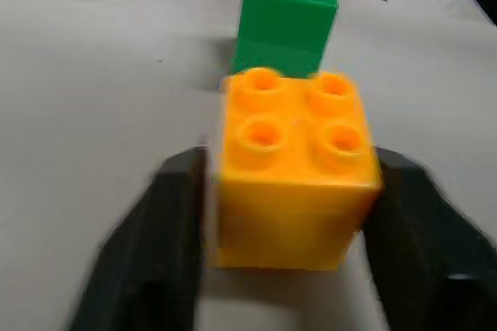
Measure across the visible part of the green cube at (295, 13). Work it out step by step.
True size ~ 2.9 cm
Edges: (242, 6), (333, 19)
Size in pixels = sqrt((333 - 242)**2 + (19 - 6)**2) = 92 px
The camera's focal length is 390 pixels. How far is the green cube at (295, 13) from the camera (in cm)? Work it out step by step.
Distance from the camera = focal length * true size / size in pixels = 390 * 2.9 / 92 = 12.3 cm
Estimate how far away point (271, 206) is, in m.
0.080
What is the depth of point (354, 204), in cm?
8.0
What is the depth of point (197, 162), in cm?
8.8
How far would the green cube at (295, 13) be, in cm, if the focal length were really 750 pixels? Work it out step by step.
Distance from the camera = focal length * true size / size in pixels = 750 * 2.9 / 92 = 23.6 cm
